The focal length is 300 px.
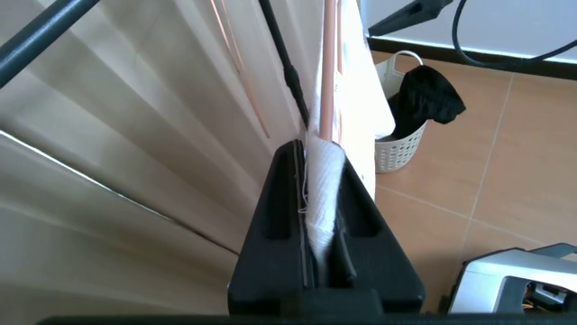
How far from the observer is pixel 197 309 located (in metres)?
1.047

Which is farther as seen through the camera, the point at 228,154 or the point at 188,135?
the point at 228,154

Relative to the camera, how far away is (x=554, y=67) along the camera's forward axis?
130.3cm

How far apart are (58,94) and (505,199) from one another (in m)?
1.451

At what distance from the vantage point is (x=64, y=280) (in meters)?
0.625

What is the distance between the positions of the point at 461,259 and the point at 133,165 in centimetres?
116.1

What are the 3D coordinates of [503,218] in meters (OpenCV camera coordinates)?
(0.834, 0.213, 1.126)

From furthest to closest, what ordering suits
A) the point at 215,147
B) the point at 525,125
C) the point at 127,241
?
1. the point at 525,125
2. the point at 215,147
3. the point at 127,241

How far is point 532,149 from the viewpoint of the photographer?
1217 mm

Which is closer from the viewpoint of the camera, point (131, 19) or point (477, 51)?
point (131, 19)

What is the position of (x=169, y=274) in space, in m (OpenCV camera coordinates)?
(-0.382, 0.359, 0.933)

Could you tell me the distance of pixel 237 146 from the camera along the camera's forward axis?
105.6cm

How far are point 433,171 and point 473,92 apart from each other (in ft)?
1.584

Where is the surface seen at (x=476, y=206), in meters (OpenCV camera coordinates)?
(0.763, 0.175, 1.179)

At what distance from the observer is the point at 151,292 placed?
852 millimetres

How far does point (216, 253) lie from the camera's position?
105.4 centimetres

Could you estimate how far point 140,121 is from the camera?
2.167ft

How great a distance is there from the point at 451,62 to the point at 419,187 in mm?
758

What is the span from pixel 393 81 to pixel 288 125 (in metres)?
0.500

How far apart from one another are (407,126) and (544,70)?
772 mm

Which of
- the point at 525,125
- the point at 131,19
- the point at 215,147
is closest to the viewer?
the point at 131,19

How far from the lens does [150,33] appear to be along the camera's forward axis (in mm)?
620
